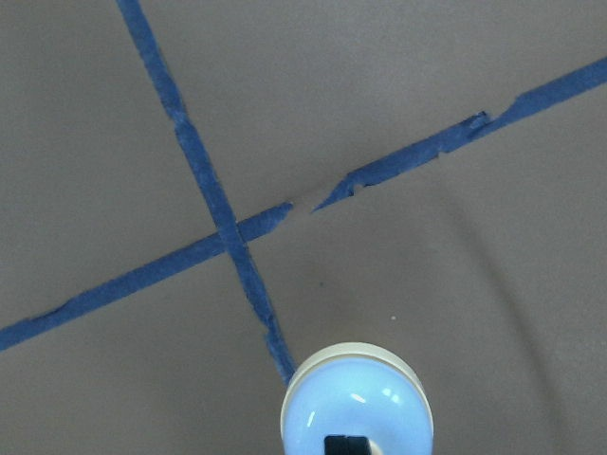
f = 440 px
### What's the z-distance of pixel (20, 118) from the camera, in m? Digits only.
0.213

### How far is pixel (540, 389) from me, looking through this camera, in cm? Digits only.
18.7

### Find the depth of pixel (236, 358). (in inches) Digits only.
7.9

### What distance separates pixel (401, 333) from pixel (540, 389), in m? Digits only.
0.063

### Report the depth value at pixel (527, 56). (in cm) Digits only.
18.7

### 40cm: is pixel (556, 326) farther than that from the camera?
no

